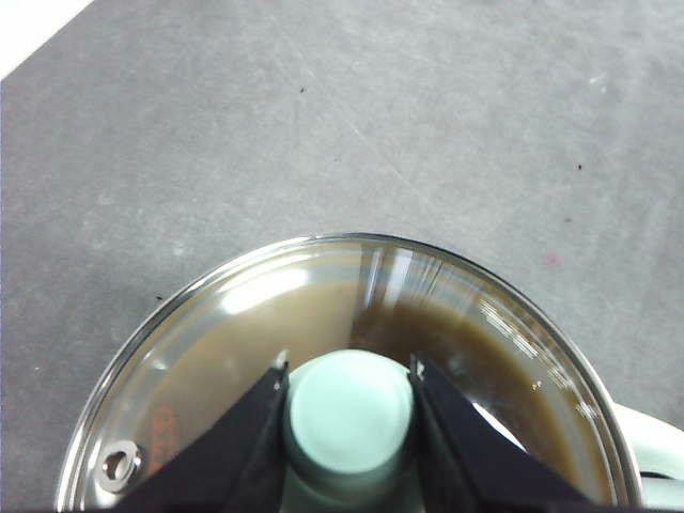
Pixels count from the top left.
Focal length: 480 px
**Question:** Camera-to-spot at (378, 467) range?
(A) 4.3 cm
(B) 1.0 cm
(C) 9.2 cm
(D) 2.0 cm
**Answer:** (C) 9.2 cm

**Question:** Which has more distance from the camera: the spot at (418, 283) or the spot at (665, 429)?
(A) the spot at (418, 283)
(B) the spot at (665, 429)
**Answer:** (B) the spot at (665, 429)

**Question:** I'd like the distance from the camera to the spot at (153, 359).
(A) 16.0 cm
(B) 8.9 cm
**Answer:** (A) 16.0 cm

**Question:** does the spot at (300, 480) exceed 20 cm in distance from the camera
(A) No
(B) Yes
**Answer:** (A) No

